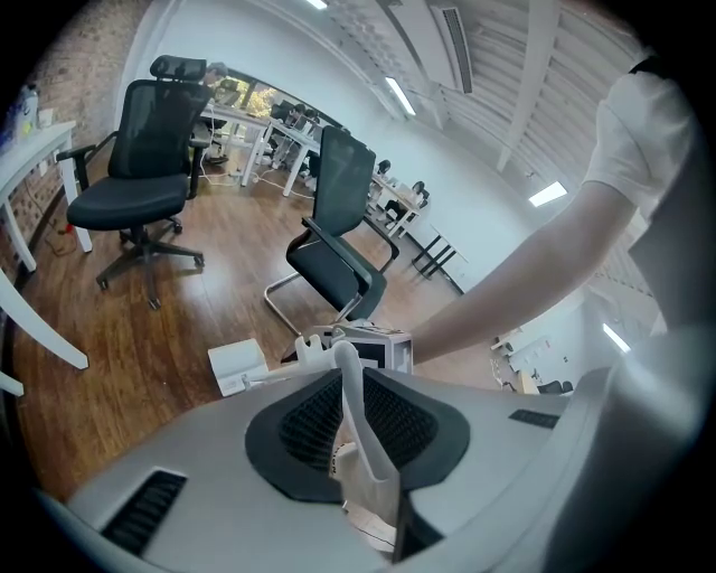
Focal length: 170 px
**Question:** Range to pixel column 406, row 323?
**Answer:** Approximately 68 inches.

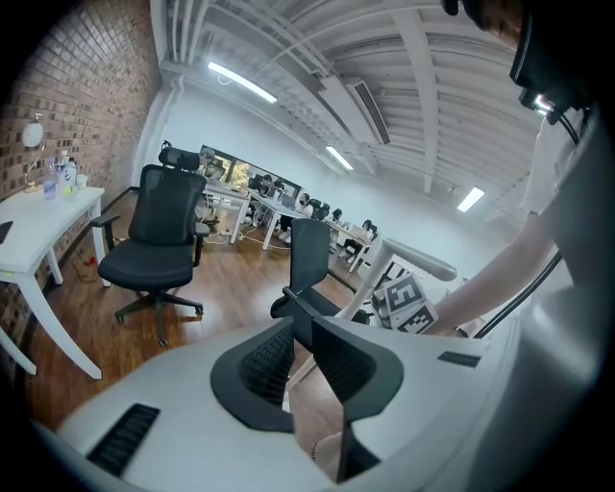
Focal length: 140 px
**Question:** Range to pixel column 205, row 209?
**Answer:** Approximately 82 inches.

